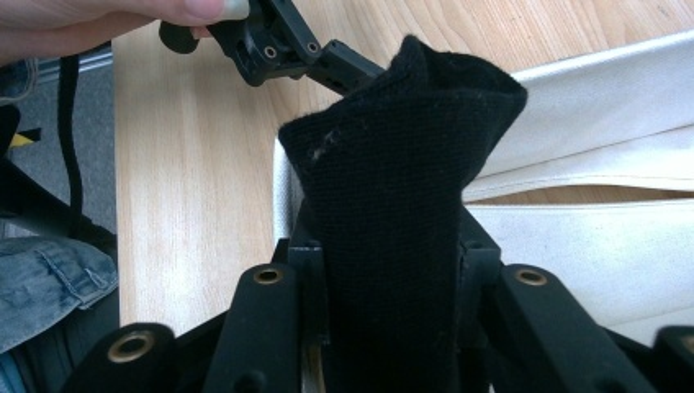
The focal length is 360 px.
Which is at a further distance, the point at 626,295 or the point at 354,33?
the point at 354,33

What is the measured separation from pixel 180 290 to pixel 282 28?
155 mm

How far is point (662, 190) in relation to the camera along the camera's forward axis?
0.186m

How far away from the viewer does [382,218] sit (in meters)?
0.071

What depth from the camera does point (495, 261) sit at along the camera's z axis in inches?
3.07

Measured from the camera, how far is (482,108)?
0.223 feet

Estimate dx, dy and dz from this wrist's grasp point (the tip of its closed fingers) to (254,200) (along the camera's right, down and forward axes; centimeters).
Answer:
(-6.6, -0.6, 11.1)

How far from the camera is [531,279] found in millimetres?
73

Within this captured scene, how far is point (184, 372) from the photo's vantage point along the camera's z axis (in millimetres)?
63

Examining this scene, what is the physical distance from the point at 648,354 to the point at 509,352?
0.022 meters

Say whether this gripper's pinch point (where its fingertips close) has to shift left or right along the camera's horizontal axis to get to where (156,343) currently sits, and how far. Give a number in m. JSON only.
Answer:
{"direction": "left", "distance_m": 0.040}

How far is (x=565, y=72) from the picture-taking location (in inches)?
4.79

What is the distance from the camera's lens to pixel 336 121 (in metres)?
0.066

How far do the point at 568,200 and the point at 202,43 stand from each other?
0.894ft

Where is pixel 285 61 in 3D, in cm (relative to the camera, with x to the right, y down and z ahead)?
(-2.8, -6.3, 16.5)

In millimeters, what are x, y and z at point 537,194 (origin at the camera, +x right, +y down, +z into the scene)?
(108, -2, 198)

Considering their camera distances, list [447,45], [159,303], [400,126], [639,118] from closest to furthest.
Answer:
[400,126]
[639,118]
[159,303]
[447,45]

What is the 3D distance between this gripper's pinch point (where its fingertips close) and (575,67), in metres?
0.087

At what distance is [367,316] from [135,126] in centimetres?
24.3

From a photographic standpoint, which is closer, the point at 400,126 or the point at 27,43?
the point at 400,126

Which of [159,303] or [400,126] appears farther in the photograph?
[159,303]

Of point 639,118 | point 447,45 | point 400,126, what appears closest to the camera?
point 400,126

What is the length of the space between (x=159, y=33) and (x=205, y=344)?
227 mm

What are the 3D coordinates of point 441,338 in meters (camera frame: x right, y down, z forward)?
(0.021, 0.031, 0.078)

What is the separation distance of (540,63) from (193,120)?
0.242 m

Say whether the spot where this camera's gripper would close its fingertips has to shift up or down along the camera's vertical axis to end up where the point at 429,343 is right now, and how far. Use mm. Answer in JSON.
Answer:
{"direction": "down", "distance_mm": 24}

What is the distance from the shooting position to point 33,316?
0.836 ft
